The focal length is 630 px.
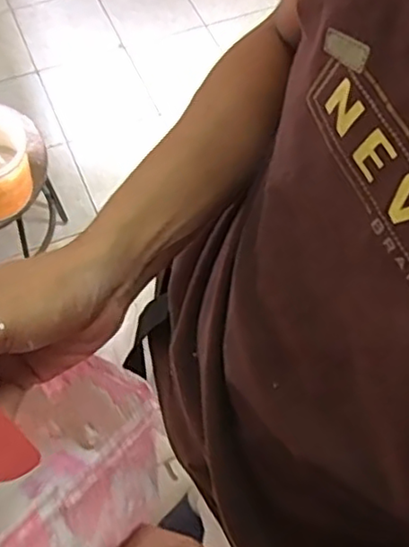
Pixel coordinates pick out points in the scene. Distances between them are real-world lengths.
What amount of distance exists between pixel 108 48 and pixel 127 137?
14.66 inches

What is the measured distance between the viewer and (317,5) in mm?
275

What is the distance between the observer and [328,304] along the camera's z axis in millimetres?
333

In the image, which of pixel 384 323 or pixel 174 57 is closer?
pixel 384 323

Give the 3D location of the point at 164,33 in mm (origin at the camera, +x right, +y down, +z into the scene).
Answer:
(-129, -799, 2018)

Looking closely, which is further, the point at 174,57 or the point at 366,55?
the point at 174,57

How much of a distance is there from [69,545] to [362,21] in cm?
28.5

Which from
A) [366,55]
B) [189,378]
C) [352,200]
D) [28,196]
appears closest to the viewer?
[366,55]

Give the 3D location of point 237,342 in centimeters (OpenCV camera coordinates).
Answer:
(1.9, 4.1, 41.5)

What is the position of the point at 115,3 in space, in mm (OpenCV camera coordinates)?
(-304, -930, 2049)

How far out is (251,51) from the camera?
1.485 feet

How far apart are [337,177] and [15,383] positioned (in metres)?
0.211

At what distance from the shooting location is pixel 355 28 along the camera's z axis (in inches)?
9.93

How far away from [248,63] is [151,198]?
14.1 cm

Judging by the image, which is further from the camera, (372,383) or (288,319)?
(288,319)

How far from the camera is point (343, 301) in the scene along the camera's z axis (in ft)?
1.047

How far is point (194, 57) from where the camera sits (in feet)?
6.501

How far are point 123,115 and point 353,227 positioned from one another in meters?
1.705

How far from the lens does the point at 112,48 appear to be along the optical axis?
199.0 centimetres

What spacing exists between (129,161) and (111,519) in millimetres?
1492

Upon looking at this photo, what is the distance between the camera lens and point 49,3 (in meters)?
2.051

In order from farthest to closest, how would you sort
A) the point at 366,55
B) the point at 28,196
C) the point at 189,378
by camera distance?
the point at 28,196 > the point at 189,378 > the point at 366,55

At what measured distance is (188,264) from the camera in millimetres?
491
